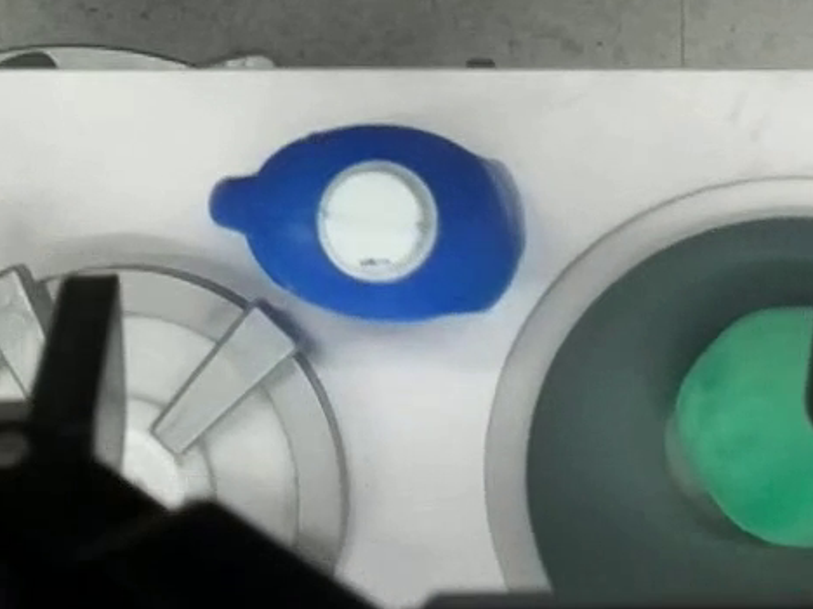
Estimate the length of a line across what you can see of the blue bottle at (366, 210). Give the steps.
True span ≈ 4.4 cm
Endpoints: (366, 125), (366, 318)
Apparent span = 318 - 125 = 193 px
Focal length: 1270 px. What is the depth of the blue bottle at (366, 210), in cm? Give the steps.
Distance from the camera = focal length × true span / apparent span = 1270 × 4.4 / 193 = 29.0 cm
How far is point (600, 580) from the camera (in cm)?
36.8
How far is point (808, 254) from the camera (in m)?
0.361
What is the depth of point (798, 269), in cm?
36.4
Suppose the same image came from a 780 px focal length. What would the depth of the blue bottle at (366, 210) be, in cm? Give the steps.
Distance from the camera = focal length × true span / apparent span = 780 × 4.4 / 193 = 17.8 cm
